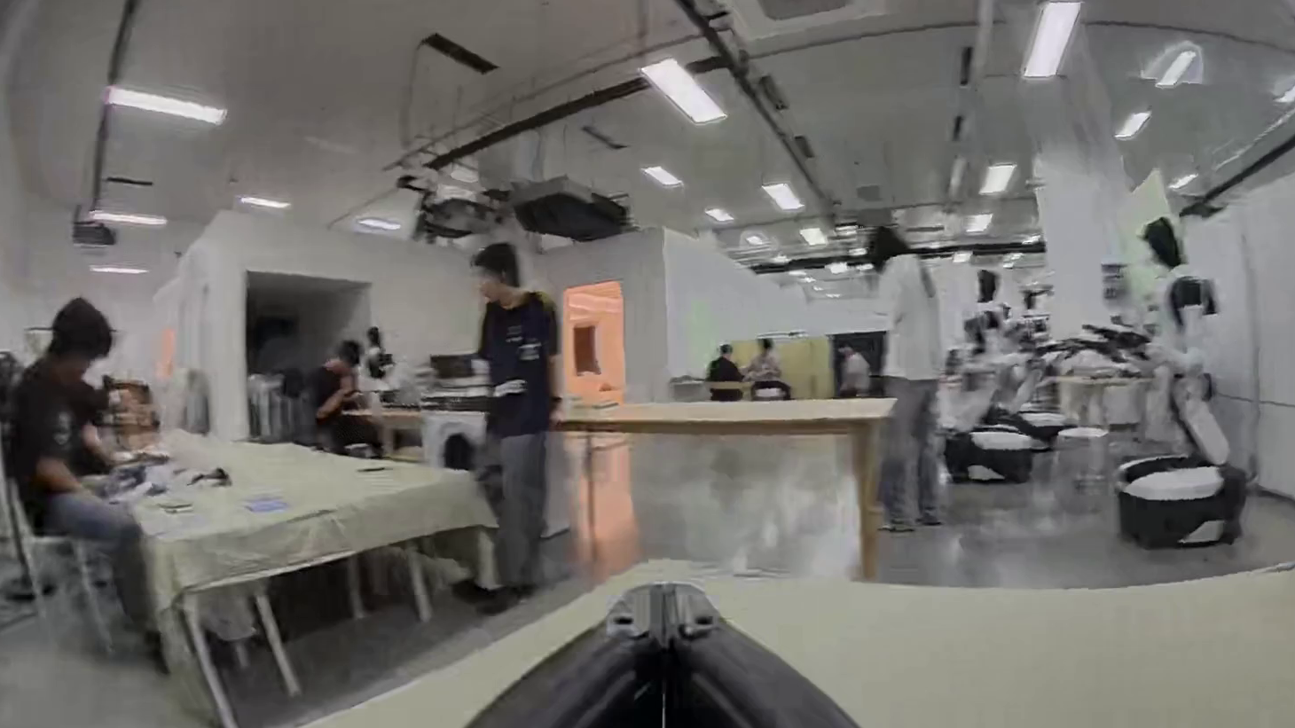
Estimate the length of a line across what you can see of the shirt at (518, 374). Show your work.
Real size ≈ 57.8 cm
Edges: (518, 303), (518, 434)
Size in pixels = 434 − 303 = 131 px
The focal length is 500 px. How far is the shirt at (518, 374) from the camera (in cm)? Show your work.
Distance from the camera = focal length × real size / size in pixels = 500 × 57.8 / 131 = 220.6 cm
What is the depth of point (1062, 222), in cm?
433.1
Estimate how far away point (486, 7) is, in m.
4.612
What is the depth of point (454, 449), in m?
2.500
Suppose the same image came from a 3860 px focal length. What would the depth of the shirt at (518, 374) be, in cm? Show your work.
Distance from the camera = focal length × real size / size in pixels = 3860 × 57.8 / 131 = 1703.1 cm
